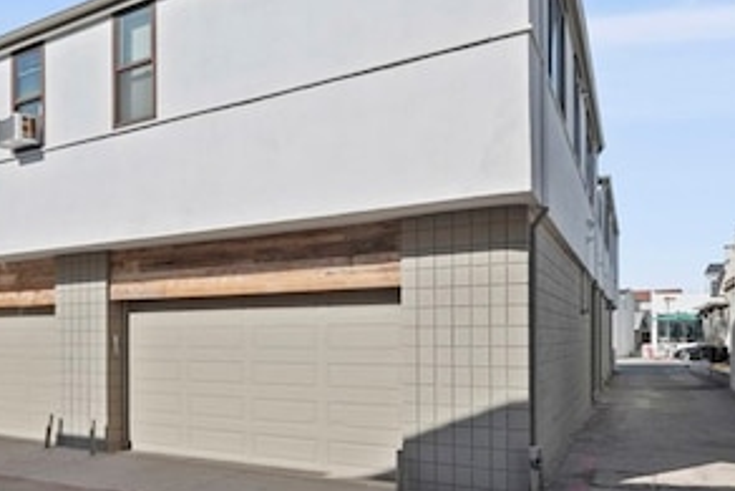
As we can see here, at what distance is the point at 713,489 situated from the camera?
10.4m

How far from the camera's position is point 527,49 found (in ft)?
29.7

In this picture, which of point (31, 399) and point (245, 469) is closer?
point (245, 469)

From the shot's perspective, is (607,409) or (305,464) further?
(607,409)

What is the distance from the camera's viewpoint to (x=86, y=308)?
13.6 meters

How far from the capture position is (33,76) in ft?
46.8

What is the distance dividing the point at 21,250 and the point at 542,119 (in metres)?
9.56

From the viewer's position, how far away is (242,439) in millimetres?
11968

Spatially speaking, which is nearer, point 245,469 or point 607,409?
point 245,469

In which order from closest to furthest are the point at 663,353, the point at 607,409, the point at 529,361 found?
the point at 529,361
the point at 607,409
the point at 663,353

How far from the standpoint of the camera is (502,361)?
9.48 meters

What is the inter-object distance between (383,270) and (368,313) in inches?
28.0

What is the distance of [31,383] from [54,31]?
263 inches

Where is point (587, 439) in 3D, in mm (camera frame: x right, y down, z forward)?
(4115, 3663, 14835)

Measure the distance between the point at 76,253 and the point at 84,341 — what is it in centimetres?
158

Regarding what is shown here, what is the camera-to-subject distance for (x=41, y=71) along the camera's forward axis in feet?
46.0

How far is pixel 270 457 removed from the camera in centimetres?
1166

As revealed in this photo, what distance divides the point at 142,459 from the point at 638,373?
31.6m

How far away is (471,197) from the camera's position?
30.2ft

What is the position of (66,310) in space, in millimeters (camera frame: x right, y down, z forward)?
(-5483, 1198, 13913)

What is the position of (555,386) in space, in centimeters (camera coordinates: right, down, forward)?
(275, 209, 1164)

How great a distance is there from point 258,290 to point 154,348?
2733 mm

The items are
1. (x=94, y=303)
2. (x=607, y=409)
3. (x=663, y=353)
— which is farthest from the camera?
(x=663, y=353)
